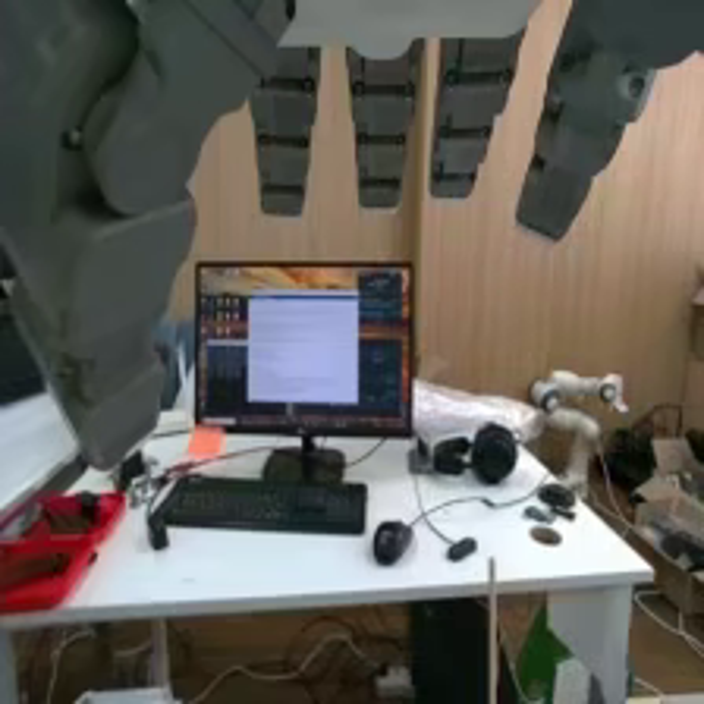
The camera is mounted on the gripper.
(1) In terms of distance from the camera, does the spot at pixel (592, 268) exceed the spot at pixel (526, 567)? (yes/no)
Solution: Yes.
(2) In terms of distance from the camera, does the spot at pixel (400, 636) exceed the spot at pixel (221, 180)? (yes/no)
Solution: No.
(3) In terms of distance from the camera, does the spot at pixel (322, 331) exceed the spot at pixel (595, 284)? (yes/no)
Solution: No.
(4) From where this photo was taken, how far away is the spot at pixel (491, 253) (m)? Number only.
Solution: 2.54
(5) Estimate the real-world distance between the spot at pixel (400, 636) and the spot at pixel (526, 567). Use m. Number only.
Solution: 1.07
